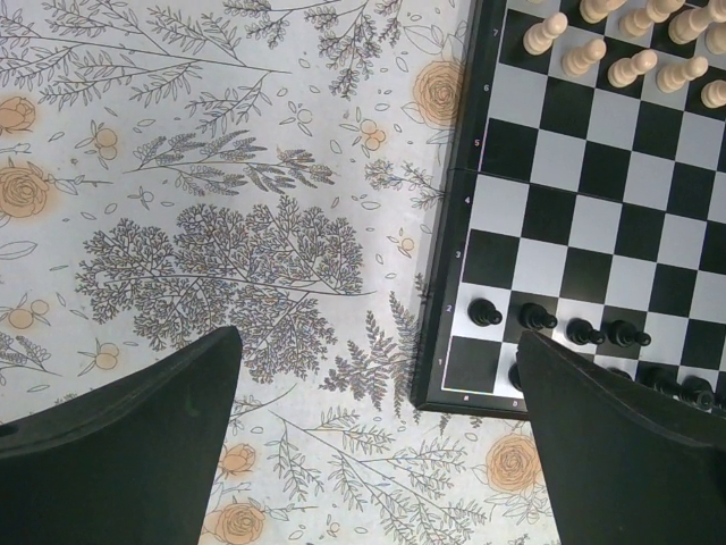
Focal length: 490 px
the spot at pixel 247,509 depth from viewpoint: 0.288 m
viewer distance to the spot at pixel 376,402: 0.295 m
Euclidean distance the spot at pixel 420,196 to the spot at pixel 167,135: 0.145 m
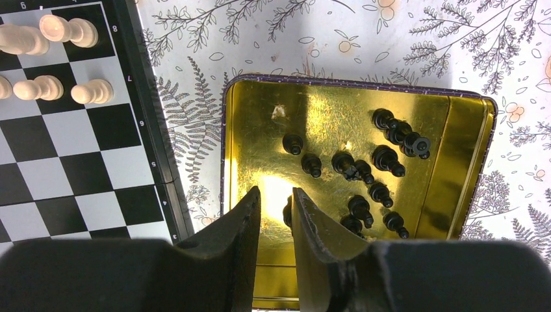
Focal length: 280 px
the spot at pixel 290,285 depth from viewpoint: 0.240 m
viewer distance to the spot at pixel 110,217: 0.225 m
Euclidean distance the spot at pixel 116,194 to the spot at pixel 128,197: 0.010 m
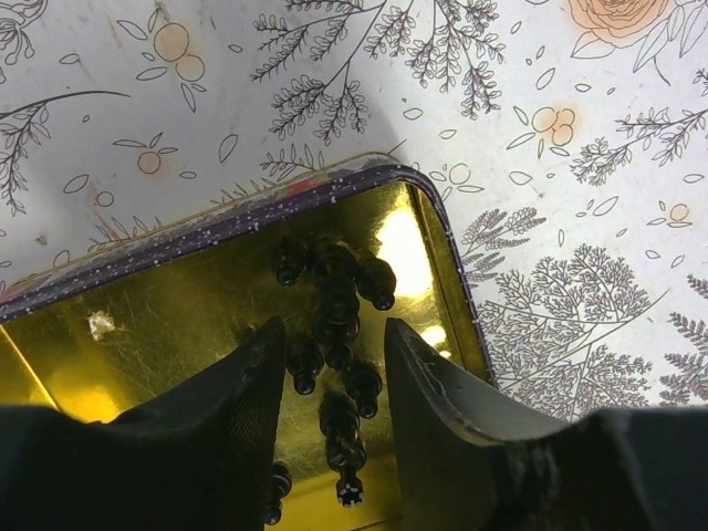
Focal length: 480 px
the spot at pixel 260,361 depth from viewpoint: 0.104 m
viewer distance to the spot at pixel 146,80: 0.165 m
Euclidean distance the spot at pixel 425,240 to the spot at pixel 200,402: 0.126 m
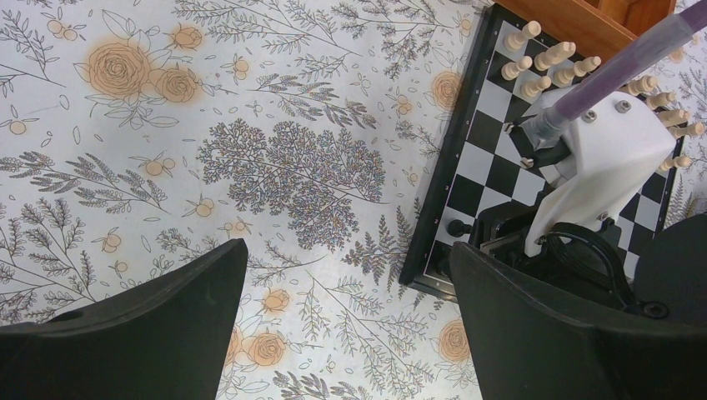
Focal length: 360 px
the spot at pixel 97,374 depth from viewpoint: 0.063 m
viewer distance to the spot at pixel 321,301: 0.301 m
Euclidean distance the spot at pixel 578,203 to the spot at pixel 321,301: 0.205 m
